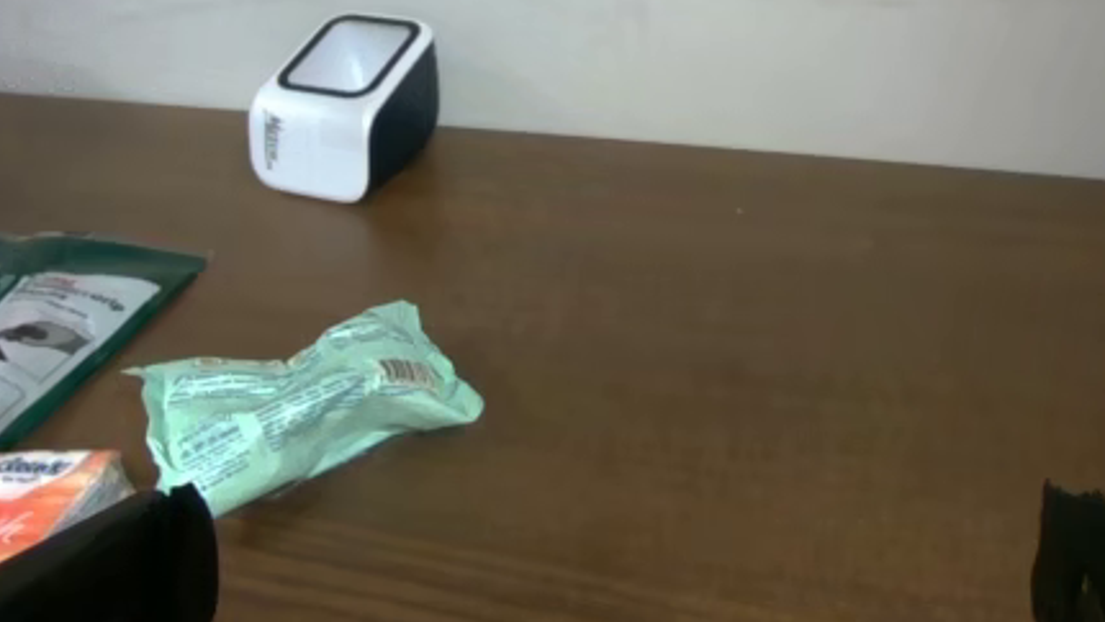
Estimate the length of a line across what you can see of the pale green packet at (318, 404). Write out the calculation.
Physical size ≈ 11.4 cm
Edges: (150, 449), (453, 368)
Apparent size = √((453 − 150)² + (449 − 368)²) = 314 px
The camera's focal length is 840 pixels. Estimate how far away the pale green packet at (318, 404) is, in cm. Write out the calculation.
Depth = focal length × physical size / apparent size = 840 × 11.4 / 314 = 30.5 cm
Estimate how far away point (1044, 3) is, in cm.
54.8
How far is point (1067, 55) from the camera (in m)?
0.561
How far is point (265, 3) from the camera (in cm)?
63.3
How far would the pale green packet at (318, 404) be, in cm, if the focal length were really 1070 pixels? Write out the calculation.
Depth = focal length × physical size / apparent size = 1070 × 11.4 / 314 = 38.8 cm
